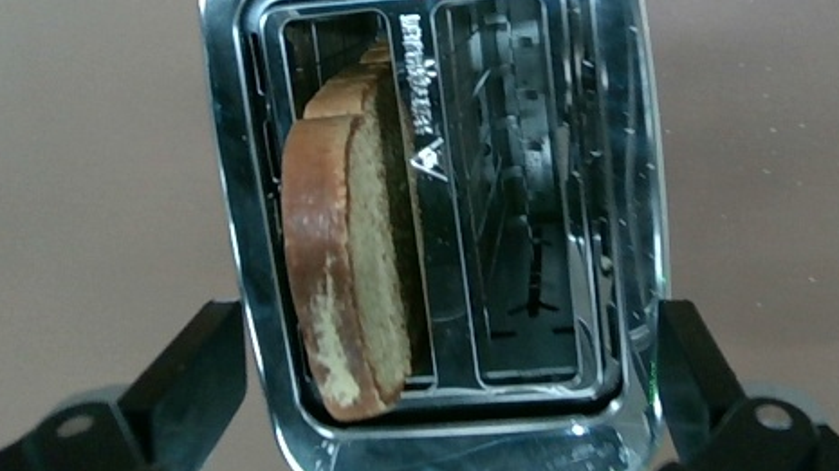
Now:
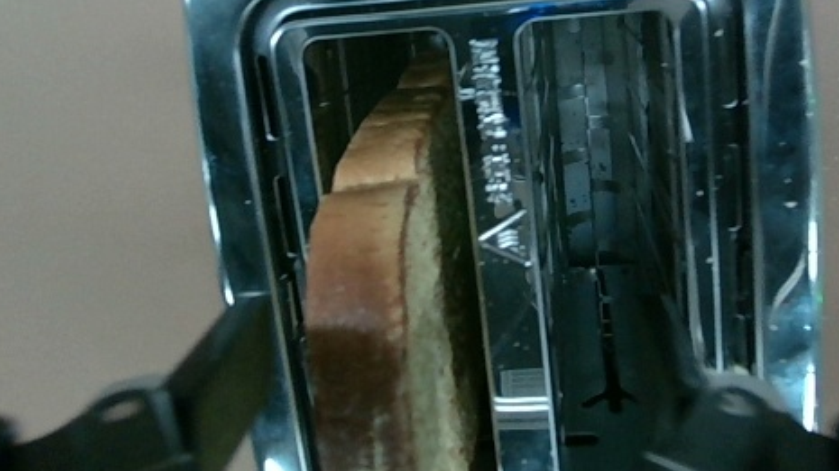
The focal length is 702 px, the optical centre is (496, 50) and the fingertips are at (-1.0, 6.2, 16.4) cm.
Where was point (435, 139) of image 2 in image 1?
[382, 95]
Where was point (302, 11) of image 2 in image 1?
out of view
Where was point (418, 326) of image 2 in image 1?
[360, 211]
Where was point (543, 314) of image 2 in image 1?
[459, 218]
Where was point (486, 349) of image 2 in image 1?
[419, 247]
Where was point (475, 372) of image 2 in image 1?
[414, 276]
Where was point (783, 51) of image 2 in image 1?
[618, 20]
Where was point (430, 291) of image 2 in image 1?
[374, 196]
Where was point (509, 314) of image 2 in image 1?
[434, 218]
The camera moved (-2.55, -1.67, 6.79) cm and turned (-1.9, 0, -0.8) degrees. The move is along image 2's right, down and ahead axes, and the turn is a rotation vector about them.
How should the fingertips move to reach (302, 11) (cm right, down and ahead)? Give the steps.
Match in image 1: out of view, so can't triangulate
Estimated depth ≈ 16.6 cm
Right of the camera = (x - centre x) * depth / focal length = (302 - 496) * 16.6 / 702 = -4.6 cm
Down from the camera = (y - centre y) * depth / focal length = (11 - 50) * 16.6 / 702 = -0.9 cm
From the fingertips = (right, down, depth) - fingertips = (-4.6, -0.9, 16.6) - (-1.0, 6.2, 16.4) = (-3.6, -7.1, 0.2) cm
Between the fingers? no
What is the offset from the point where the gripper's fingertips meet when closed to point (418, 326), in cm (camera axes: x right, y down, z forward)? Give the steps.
Match in image 1: (360, 211)
Lens distortion: small
Without the rotation = (360, 211) rotated by (1.9, 0, 0.8) degrees = (359, 185)
Disparity in y = 185 - 326 = -141 px
Pixels from centre = 185 - 50 = 135 px
Depth = (focal length * move down - pixels from centre * move ahead) / disparity = (702 * (-1.67) - 135 * 6.79) / (-141) = (-1172.34 - 916.65) / (-141) = -2088.99 / (-141) = 14.8 cm
Right of the camera = (x - centre x) * depth / focal length = (418 - 496) * 14.8 / 702 = -1.6 cm
Down from the camera = (y - centre y) * depth / focal length = (326 - 50) * 14.8 / 702 = 5.8 cm
From the fingertips = (right, down, depth) - fingertips = (-1.6, 5.8, 14.8) - (-1.0, 6.2, 16.4) = (-0.6, -0.4, -1.6) cm
Between the fingers? yes
